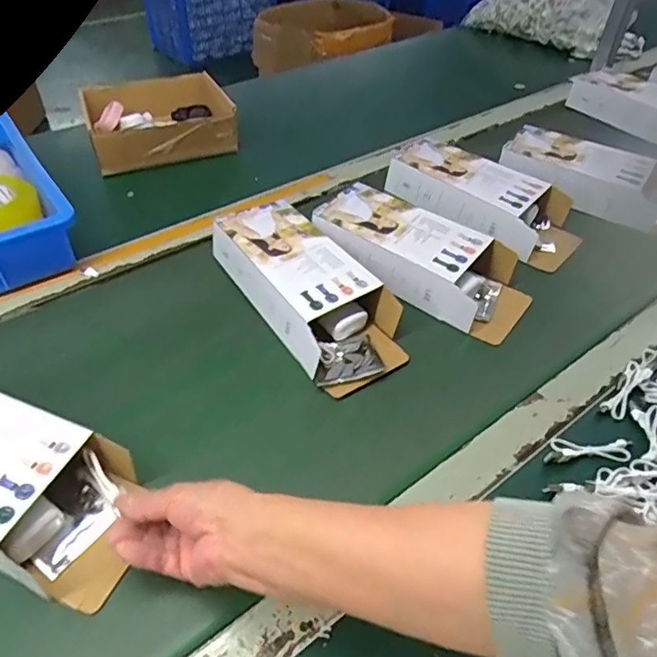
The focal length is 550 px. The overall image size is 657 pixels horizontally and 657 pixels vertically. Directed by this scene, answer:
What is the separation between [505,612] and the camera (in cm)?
26.9

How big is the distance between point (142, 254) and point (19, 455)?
315 mm

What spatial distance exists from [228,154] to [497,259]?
0.453 m

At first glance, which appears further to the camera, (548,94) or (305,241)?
(548,94)

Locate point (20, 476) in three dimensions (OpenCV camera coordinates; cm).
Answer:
(-22.4, 10.8, 39.6)

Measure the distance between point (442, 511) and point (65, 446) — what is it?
285 mm

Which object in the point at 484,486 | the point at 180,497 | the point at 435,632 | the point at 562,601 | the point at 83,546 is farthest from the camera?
the point at 484,486

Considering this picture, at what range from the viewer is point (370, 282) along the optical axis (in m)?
0.556

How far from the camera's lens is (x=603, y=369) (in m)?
0.545

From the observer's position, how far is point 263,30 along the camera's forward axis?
212.5cm

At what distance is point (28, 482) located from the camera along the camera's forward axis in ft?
1.292

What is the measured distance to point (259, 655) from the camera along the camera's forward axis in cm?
36.3

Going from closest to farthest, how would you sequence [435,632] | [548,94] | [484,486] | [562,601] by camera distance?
[562,601]
[435,632]
[484,486]
[548,94]

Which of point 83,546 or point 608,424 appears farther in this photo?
point 608,424

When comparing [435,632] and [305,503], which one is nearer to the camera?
[435,632]

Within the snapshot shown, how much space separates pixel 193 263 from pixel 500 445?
385 mm

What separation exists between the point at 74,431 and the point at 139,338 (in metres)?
0.152

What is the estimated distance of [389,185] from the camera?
748 millimetres

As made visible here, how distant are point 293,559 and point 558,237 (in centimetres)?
56.2

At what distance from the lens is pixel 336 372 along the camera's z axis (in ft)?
1.754

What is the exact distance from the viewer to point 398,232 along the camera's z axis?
0.619m

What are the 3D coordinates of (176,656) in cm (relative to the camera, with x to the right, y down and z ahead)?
(-10.1, 21.7, 36.1)

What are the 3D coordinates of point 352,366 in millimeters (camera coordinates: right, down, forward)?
(24, 37, 536)
